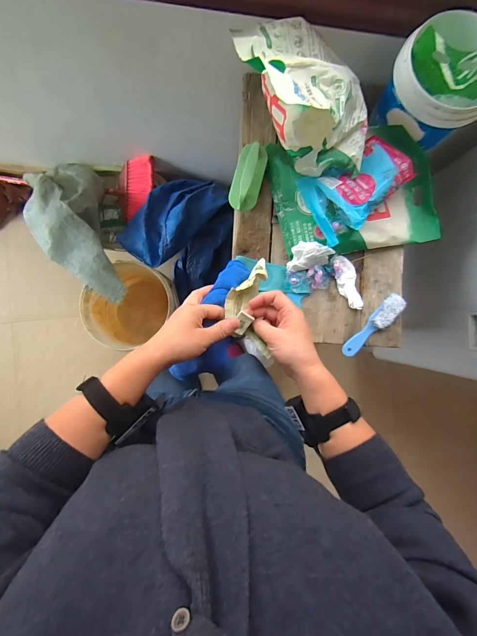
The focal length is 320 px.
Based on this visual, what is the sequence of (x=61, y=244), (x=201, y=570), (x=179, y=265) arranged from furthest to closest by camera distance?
(x=179, y=265), (x=61, y=244), (x=201, y=570)

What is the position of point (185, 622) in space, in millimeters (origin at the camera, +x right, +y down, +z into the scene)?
(-28, 160, 168)

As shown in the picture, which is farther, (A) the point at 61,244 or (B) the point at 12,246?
(B) the point at 12,246

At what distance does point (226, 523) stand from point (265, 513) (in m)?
0.030

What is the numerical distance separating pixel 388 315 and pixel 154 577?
59.2 cm

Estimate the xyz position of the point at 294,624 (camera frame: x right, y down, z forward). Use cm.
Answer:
(3.2, 17.3, 18.0)

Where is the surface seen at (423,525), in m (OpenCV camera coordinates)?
(0.182, 0.203, 0.311)

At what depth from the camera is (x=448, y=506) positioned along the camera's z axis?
145.5 centimetres

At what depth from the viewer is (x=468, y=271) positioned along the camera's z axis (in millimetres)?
735

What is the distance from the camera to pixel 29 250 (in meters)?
1.293

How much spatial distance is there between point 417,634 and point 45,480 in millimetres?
307

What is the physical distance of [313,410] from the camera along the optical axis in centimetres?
40.5

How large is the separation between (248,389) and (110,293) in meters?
0.591

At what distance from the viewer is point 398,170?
583 mm

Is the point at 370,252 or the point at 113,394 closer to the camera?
the point at 113,394

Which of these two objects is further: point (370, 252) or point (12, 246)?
point (12, 246)

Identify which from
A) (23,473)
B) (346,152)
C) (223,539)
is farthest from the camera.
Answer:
(346,152)

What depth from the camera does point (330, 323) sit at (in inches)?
26.01

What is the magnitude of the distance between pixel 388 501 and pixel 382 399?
1.176 metres

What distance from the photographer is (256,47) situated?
1.648ft

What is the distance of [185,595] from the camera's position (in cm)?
18.5

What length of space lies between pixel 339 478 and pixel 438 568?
0.456 feet

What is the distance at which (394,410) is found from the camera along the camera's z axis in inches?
56.17
